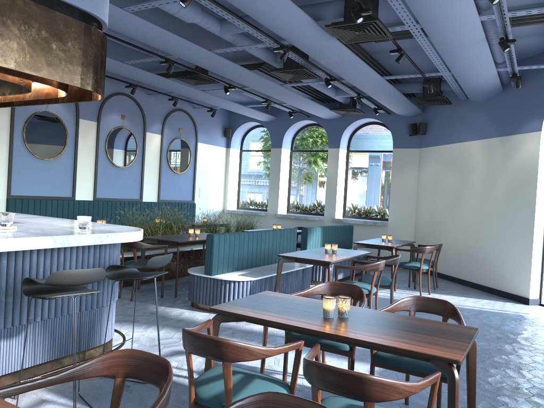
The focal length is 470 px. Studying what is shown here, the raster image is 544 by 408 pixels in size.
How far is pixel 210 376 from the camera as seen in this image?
2.50m

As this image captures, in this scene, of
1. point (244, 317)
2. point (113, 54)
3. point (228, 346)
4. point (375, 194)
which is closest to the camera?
point (228, 346)

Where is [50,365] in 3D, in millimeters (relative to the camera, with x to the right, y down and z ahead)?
(-1636, 1189, 3474)

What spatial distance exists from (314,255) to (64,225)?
2.94 metres

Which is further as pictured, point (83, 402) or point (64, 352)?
point (64, 352)

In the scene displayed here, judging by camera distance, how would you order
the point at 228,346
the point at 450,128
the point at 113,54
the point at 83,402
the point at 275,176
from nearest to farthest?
1. the point at 228,346
2. the point at 83,402
3. the point at 113,54
4. the point at 450,128
5. the point at 275,176

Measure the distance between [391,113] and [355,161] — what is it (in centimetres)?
153

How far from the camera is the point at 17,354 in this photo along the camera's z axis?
324cm

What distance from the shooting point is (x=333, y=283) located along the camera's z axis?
3.82 meters

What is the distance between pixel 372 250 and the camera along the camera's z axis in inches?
430

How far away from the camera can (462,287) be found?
8.48 metres

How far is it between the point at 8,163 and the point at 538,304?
8.75 meters

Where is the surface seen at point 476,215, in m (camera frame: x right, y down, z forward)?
(3.70, 0.21, 8.51)

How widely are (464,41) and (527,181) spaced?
3.03 m

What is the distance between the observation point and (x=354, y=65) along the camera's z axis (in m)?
6.82

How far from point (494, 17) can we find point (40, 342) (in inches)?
208

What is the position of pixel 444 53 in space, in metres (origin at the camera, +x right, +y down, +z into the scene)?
(2.24, -1.94, 6.09)

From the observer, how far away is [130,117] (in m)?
9.94

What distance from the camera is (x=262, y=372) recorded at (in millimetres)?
3456

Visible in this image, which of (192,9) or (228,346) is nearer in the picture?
(228,346)

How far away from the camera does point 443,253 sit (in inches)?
369

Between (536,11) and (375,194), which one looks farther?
(375,194)

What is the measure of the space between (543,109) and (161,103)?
7563mm
